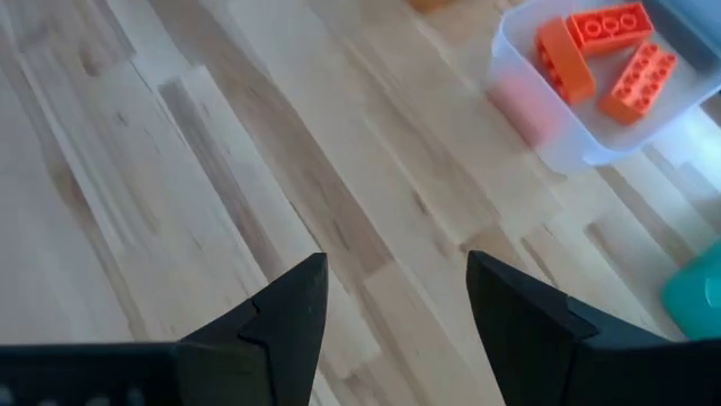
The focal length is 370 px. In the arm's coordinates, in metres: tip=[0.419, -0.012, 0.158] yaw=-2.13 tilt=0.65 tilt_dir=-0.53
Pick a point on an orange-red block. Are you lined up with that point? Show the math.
Orange-red block: at (629, 100)
Where the gripper would land, going straight down: (387, 293)
Error right in the picture ~ 0.194 m
Error up in the picture ~ 0.148 m
Picture right, in the arm's axes = (cos(yaw), sin(yaw)) = (cos(-2.13), sin(-2.13)) = (-0.531, -0.848)
Picture up, in the arm's axes = (-sin(yaw), cos(yaw)) = (0.848, -0.531)
Move = error right * picture right + error up * picture up = 0.194 * (-0.531, -0.848) + 0.148 * (0.848, -0.531) = (0.022, -0.243) m
Target = tip + move = (0.419, -0.012) + (0.022, -0.243) = (0.441, -0.255) m
Distance to move = sqrt(0.022**2 + (-0.243)**2) = 0.244 m
Lined up (within 0.02 m)? 0.244 >= 0.02, so no
